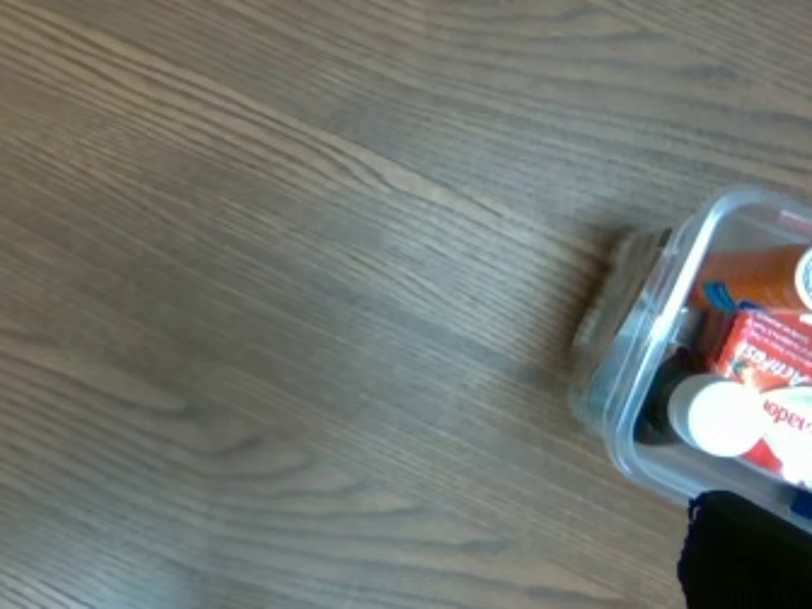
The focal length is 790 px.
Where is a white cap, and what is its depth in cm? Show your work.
Location: (718, 416)
Opposite edges: (701, 447), (733, 382)
Apparent size = sqrt((733 - 701)**2 + (447 - 382)**2) = 72 px
Actual size ~ 2.8 cm
Depth = focal length * actual size / apparent size = 790 * 2.8 / 72 = 30.7 cm
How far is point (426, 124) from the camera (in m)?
0.42
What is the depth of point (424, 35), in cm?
42.6
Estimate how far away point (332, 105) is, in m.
0.42
